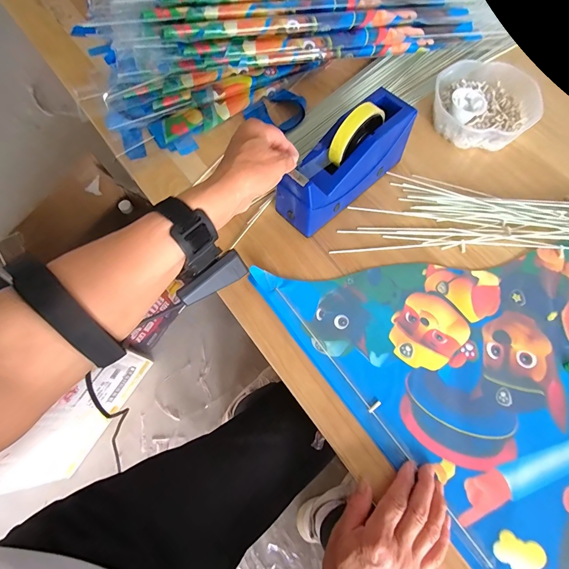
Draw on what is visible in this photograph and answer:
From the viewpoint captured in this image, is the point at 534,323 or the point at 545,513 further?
the point at 534,323

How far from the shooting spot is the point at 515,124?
1.687 feet

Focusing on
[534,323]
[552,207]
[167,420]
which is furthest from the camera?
[167,420]

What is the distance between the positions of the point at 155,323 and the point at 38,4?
712 mm

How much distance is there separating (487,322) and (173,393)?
755 mm

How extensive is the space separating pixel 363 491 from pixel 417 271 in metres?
0.271

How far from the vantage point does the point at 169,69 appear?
52.1cm

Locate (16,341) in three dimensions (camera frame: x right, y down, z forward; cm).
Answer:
(-16.8, 3.6, 20.6)

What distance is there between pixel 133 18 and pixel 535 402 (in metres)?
0.759

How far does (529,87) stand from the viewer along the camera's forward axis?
519 mm

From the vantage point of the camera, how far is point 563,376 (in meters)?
0.387

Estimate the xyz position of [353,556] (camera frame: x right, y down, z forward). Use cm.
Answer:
(6.4, 25.3, 30.6)

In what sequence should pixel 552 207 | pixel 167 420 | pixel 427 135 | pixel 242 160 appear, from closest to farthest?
pixel 242 160 → pixel 552 207 → pixel 427 135 → pixel 167 420

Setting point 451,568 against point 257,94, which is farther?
point 257,94

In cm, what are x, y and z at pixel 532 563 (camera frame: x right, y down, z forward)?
(24.0, 27.0, 31.9)

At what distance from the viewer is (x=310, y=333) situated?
16.07 inches

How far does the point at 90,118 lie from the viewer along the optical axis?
51.2 centimetres

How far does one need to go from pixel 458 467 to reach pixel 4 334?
0.424 metres

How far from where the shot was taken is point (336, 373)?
1.293 feet

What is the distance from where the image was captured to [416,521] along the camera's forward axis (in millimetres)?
314

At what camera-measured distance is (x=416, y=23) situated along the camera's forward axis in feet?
1.799

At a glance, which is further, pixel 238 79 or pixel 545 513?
pixel 238 79

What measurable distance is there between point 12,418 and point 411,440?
360 millimetres
